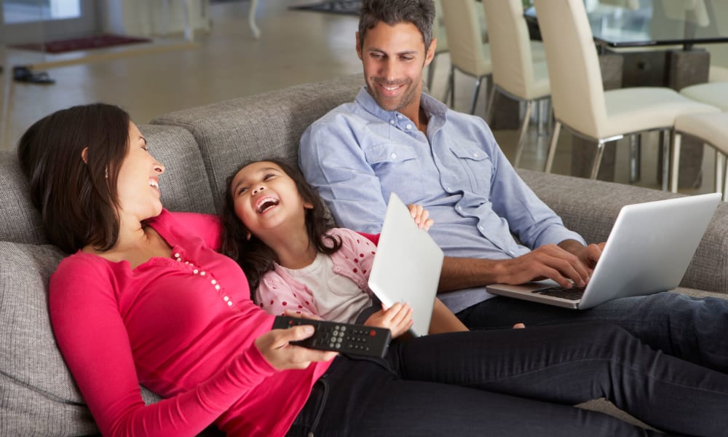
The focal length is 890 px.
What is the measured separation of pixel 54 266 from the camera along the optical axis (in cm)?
159

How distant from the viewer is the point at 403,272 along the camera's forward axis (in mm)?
1568

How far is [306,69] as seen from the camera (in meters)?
6.43

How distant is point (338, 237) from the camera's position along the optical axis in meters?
1.88

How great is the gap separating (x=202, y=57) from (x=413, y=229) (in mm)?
5694

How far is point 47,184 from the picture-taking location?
63.1 inches

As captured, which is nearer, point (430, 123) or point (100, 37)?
point (430, 123)

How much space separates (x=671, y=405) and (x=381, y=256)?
1.74 ft

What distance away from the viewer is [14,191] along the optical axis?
5.39 ft

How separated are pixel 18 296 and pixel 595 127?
2.36m

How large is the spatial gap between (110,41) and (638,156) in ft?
16.7

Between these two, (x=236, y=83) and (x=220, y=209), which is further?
(x=236, y=83)

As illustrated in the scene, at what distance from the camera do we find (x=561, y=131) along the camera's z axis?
477cm

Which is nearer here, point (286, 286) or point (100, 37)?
point (286, 286)

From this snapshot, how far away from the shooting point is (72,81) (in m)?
6.11

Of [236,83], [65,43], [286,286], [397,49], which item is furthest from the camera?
[65,43]

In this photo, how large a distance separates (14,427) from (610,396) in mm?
968

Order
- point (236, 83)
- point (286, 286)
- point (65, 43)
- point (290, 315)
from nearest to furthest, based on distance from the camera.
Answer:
point (290, 315) → point (286, 286) → point (236, 83) → point (65, 43)

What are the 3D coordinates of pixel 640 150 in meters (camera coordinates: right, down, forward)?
(1.31, -0.32, 4.22)

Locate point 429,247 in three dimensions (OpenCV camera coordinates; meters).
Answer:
(0.13, 0.06, 1.74)

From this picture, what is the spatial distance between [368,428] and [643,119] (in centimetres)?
229

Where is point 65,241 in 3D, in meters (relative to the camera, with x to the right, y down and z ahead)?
(-0.54, 0.04, 1.62)

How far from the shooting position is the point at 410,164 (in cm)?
210
